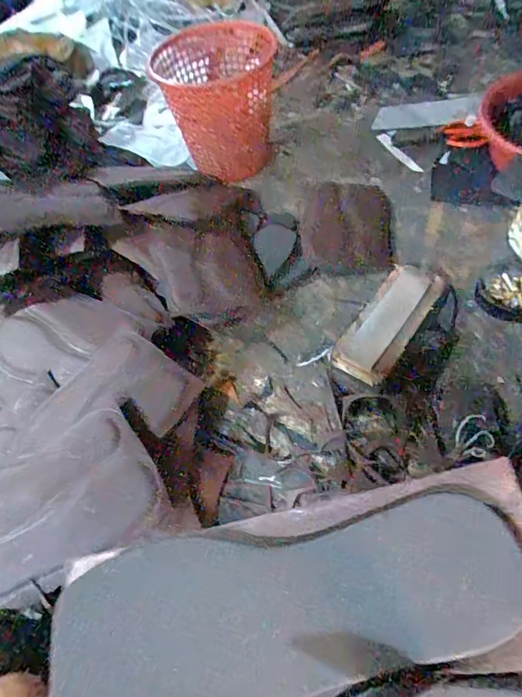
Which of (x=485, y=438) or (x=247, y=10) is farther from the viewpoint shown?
(x=247, y=10)

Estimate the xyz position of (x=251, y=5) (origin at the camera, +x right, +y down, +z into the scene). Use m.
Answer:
(-0.033, -1.215, 1.588)

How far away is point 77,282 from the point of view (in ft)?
2.550

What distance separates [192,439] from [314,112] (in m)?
0.916

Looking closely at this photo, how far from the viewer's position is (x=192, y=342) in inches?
28.89

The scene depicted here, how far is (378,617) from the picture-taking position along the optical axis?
209mm

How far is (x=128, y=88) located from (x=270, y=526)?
1.457 metres

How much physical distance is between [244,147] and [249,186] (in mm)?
81

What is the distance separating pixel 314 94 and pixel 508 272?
2.390 ft

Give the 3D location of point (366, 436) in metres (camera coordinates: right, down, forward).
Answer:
(0.146, 0.122, 0.618)

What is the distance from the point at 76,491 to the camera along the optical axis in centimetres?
54.6

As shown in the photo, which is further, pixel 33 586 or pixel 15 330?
pixel 15 330

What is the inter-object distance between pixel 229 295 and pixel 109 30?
119.4 centimetres

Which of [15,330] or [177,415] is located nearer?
[177,415]

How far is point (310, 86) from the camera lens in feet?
3.782

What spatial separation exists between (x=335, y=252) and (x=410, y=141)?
19.88 inches

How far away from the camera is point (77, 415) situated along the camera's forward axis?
1.957 ft

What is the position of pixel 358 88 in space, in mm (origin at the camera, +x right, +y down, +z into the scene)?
(252, -672, 1159)

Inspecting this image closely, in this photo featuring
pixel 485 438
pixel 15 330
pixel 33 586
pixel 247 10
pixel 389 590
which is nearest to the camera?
pixel 389 590

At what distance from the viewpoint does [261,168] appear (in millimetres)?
995

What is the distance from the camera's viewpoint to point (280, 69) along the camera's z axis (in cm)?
109.8

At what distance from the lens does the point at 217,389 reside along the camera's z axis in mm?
697

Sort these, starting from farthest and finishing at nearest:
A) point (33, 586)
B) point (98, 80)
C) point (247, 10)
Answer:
1. point (247, 10)
2. point (98, 80)
3. point (33, 586)
